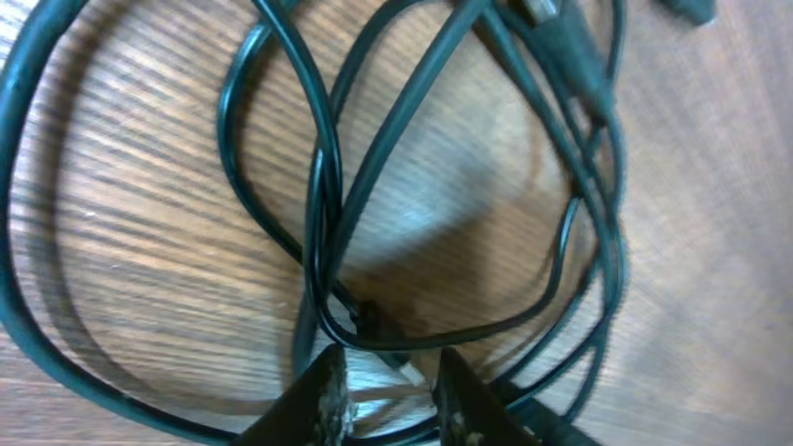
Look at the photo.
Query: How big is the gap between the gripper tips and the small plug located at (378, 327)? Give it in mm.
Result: Estimated at 23 millimetres.
